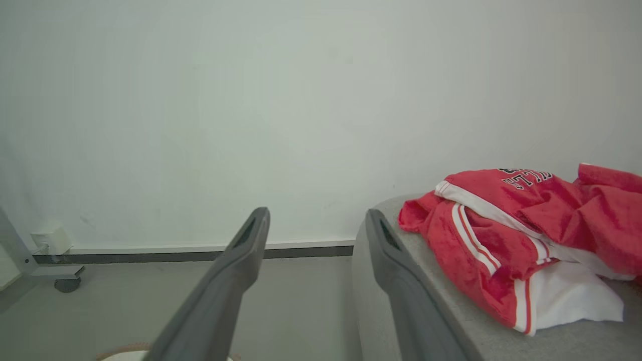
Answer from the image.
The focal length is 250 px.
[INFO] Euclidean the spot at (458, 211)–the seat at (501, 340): 15 centimeters
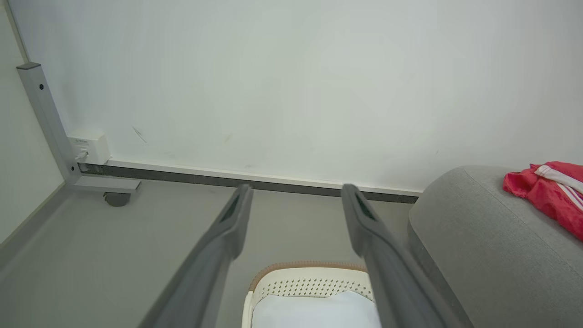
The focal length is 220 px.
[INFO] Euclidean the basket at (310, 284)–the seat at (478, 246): 38 centimeters
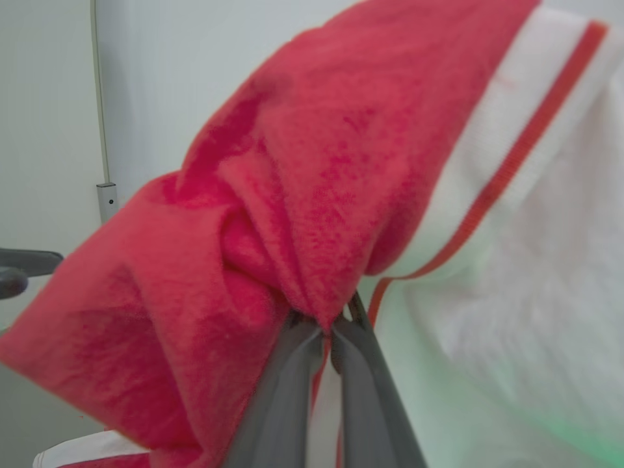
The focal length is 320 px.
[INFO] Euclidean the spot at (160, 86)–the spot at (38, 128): 32 centimeters
